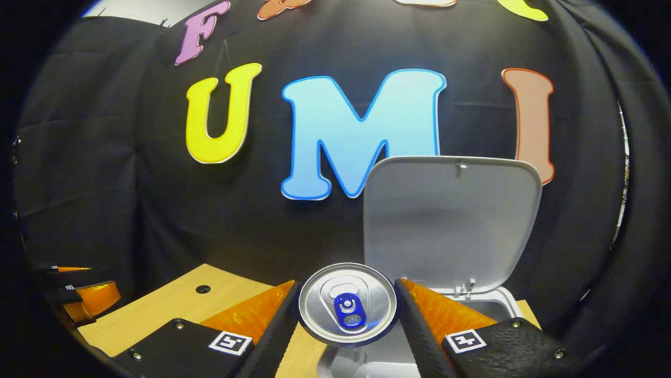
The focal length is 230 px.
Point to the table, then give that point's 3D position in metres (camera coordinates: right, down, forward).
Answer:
(174,308), at (-0.482, 0.398, 0.443)

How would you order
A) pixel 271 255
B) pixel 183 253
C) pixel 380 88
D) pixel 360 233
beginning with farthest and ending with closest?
1. pixel 183 253
2. pixel 271 255
3. pixel 360 233
4. pixel 380 88

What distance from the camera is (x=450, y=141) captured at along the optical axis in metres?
0.37

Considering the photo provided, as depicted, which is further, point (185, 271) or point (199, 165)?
point (185, 271)

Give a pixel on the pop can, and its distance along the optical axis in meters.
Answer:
[348, 303], 0.105 meters

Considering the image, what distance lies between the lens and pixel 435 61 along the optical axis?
1.149ft

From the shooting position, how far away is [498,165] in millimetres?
170

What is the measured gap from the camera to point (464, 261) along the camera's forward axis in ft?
0.70

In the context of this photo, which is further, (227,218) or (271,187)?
(227,218)

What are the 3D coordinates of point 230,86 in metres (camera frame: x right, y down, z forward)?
(-0.287, -0.313, 0.506)

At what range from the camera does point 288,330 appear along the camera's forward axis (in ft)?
0.33

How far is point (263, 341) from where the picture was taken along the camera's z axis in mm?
70

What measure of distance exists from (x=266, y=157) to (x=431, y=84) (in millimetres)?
397

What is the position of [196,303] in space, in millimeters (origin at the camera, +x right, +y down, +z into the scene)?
(-421, 385, 493)

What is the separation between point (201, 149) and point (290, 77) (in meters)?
0.34

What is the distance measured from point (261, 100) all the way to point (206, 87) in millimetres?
238

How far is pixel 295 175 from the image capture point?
477 mm

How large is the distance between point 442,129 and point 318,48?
0.34 metres

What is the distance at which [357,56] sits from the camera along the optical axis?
0.40 m
